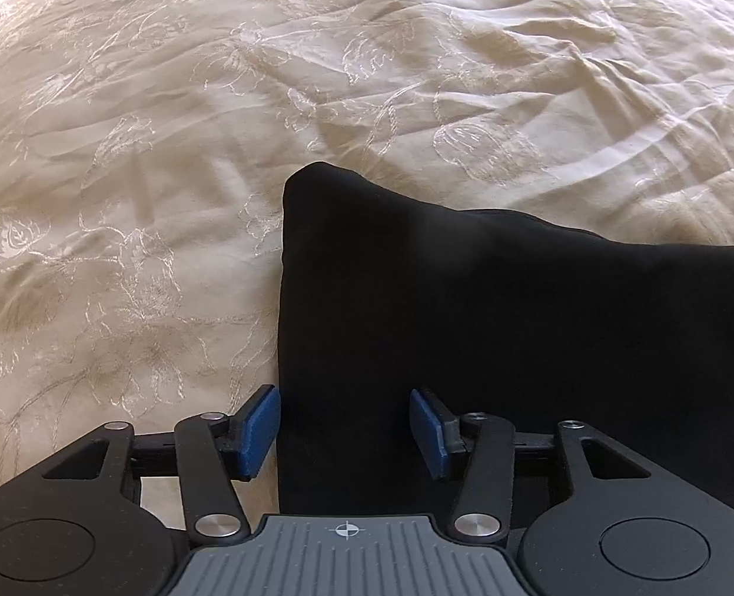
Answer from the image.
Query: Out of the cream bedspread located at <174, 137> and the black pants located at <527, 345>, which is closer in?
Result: the black pants
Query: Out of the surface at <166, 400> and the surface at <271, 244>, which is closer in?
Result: the surface at <166, 400>
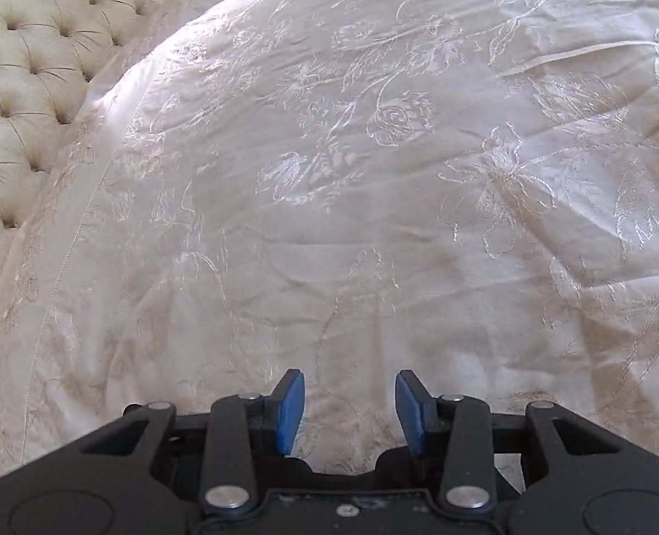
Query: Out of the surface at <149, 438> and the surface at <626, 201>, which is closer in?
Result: the surface at <149, 438>
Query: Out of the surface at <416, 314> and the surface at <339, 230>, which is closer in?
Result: the surface at <416, 314>
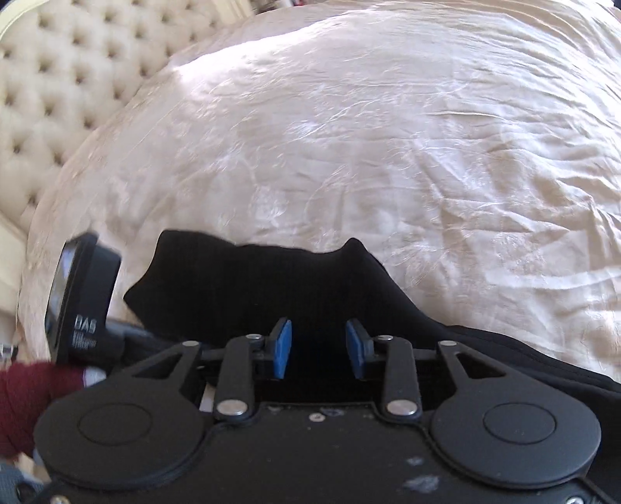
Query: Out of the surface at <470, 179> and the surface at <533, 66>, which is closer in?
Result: the surface at <470, 179>
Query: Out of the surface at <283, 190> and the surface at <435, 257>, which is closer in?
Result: the surface at <435, 257>
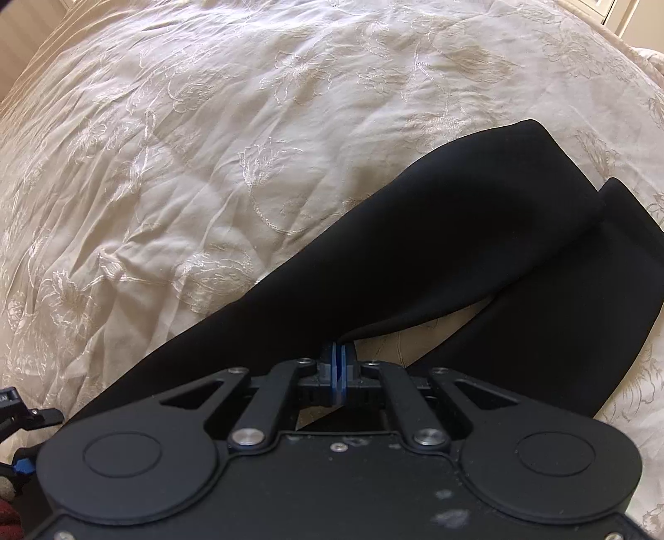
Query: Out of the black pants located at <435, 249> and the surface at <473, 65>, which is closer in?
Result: the black pants located at <435, 249>
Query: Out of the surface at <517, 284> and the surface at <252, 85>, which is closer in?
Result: the surface at <517, 284>
